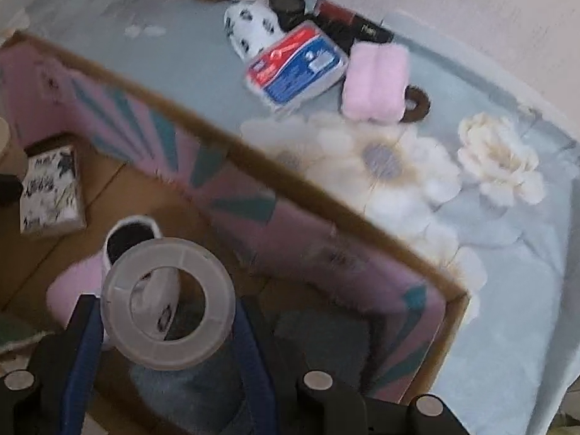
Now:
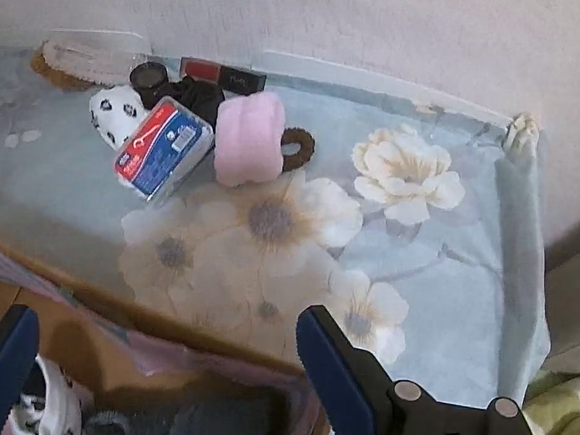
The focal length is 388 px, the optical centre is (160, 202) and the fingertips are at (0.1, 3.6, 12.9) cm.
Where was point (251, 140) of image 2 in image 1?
[382, 82]
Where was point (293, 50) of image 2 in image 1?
[424, 19]
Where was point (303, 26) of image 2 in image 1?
[439, 0]
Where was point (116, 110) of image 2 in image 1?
[256, 22]
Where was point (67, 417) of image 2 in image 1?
[169, 293]
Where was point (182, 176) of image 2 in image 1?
[308, 98]
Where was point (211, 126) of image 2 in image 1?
[347, 59]
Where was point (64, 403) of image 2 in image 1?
[171, 279]
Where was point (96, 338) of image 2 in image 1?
[199, 228]
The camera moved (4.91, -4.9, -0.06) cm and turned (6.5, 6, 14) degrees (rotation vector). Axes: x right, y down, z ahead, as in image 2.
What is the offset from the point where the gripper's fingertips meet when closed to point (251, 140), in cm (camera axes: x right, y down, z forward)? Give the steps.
Same point in image 1: (382, 82)
Lens distortion: too large to triangulate
Depth ≈ 27.3 cm
Right of the camera ≈ 6.6 cm
Down from the camera ≈ -4.5 cm
From the fingertips = (right, down, depth) - fingertips = (6.6, -4.5, 27.3) - (0.1, 3.6, 12.9) = (6.5, -8.1, 14.4) cm
If I closed now, would that point be between the fingertips? no
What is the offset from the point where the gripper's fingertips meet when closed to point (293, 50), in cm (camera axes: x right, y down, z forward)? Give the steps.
Same point in image 1: (424, 19)
Lens distortion: too large to triangulate
Depth ≈ 29.7 cm
Right of the camera ≈ 11.2 cm
Down from the camera ≈ -12.9 cm
From the fingertips = (right, down, depth) - fingertips = (11.2, -12.9, 29.7) - (0.1, 3.6, 12.9) = (11.1, -16.5, 16.8) cm
If I closed now, would that point be between the fingertips? no
